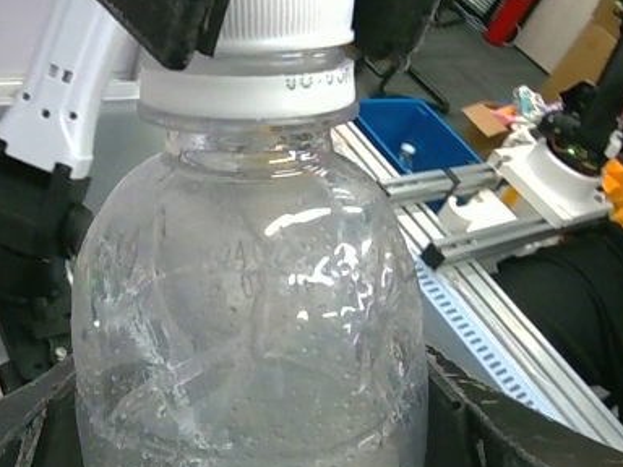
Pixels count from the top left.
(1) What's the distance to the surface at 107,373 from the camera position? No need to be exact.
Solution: 9 cm or so.
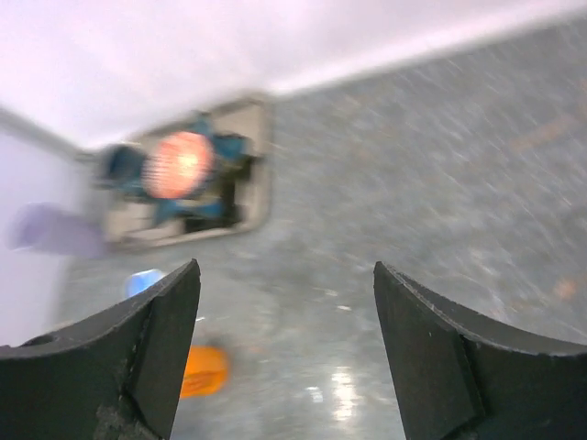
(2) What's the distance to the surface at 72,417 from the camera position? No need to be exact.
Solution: 6 cm or so.
